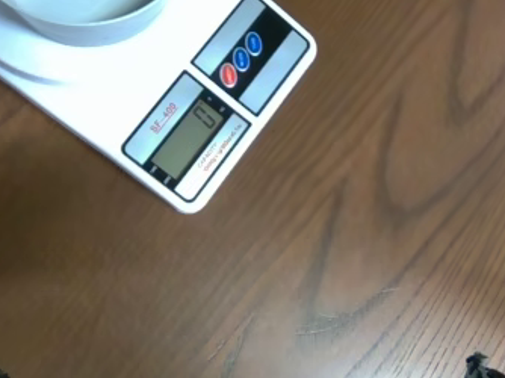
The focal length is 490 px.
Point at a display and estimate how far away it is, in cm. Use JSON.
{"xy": [192, 132], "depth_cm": 31.1}
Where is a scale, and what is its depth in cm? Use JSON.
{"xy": [168, 97], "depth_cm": 30.9}
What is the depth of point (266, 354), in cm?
31.6
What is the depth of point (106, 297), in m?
0.306
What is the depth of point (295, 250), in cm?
32.9
